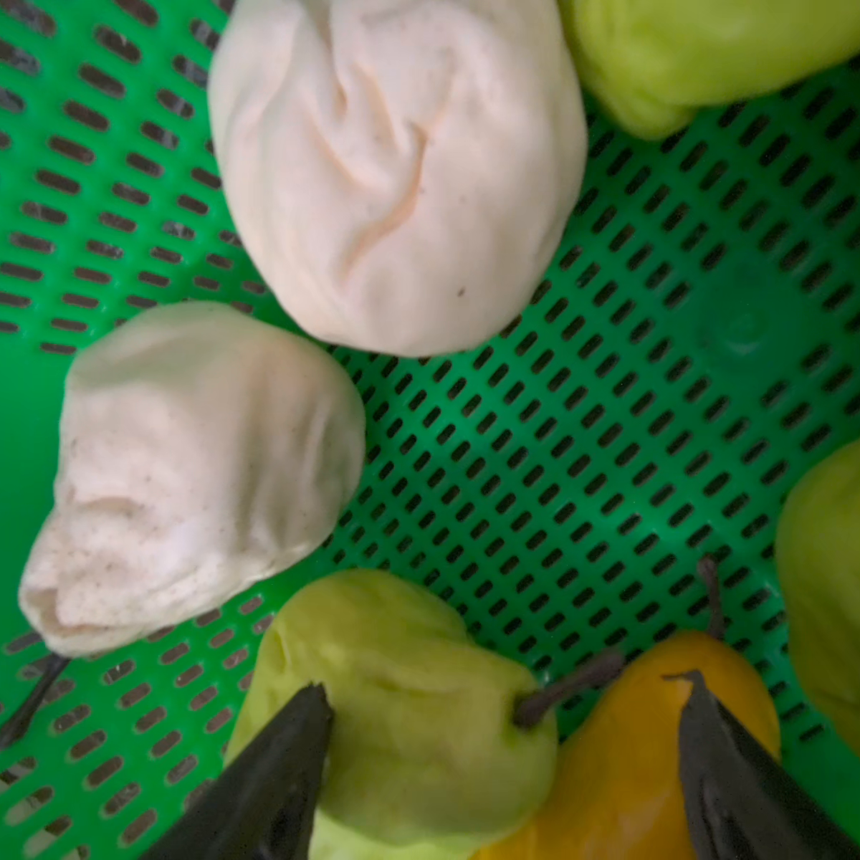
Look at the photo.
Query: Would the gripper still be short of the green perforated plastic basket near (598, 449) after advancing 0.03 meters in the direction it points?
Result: yes
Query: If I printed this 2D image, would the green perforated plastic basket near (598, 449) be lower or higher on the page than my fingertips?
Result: higher
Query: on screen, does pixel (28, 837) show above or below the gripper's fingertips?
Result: below
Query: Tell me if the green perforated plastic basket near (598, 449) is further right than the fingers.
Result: yes
